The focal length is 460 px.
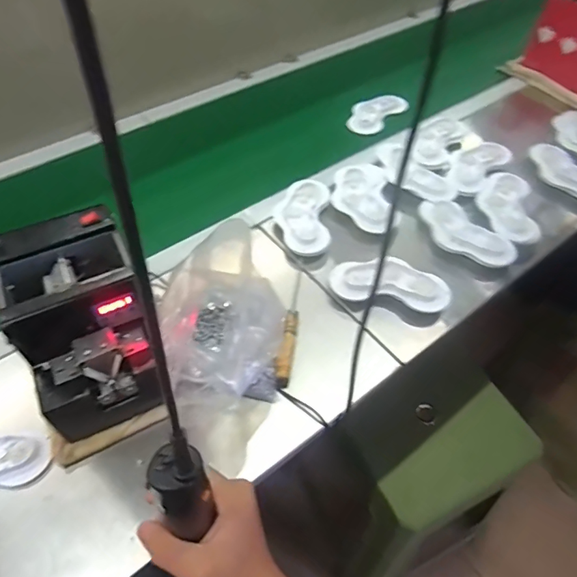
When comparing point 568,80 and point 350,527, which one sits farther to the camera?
point 350,527

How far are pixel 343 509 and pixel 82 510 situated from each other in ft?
2.54

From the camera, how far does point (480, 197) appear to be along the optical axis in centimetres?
72.3

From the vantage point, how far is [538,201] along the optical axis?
0.75 m

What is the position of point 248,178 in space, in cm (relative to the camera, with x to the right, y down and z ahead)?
(-7.2, -19.7, 83.1)

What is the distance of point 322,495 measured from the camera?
111.7cm

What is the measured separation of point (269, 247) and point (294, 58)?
23.25 inches

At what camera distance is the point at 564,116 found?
872 millimetres

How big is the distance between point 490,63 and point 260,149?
28.40 inches

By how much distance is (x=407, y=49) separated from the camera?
1.09 m

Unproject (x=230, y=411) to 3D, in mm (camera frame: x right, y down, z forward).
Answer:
(-67, 142, 533)

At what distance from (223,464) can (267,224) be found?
13.88 inches

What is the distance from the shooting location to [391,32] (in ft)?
3.81

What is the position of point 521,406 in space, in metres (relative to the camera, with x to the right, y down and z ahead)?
(0.657, 0.334, 1.304)

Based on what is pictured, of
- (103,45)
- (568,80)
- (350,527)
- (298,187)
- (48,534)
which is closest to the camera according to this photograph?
(48,534)

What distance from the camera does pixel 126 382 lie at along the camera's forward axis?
18.00 inches

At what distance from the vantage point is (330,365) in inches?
23.70

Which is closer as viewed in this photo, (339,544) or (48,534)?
(48,534)

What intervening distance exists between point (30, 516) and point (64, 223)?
29.2 cm

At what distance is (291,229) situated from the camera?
661mm

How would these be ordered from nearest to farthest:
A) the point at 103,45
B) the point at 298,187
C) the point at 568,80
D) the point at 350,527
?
the point at 298,187, the point at 103,45, the point at 568,80, the point at 350,527

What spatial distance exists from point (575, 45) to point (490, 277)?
0.62 meters

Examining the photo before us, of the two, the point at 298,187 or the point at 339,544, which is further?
the point at 339,544
